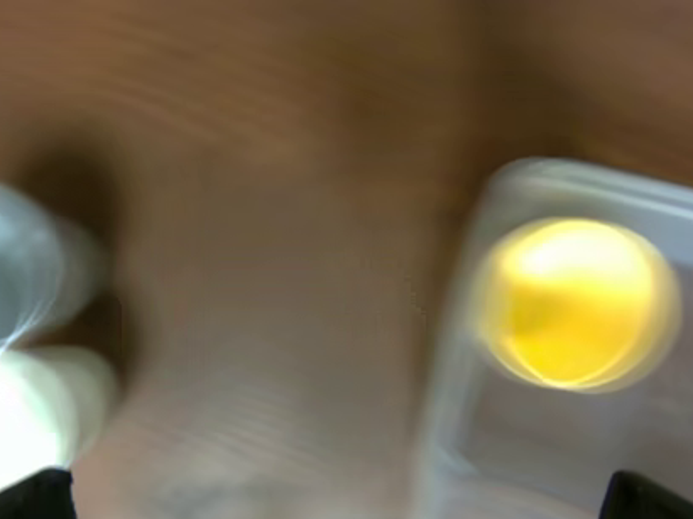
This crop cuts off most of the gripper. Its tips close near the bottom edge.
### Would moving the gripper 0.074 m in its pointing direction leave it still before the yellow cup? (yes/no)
Yes.

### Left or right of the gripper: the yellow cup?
Confirmed: right.

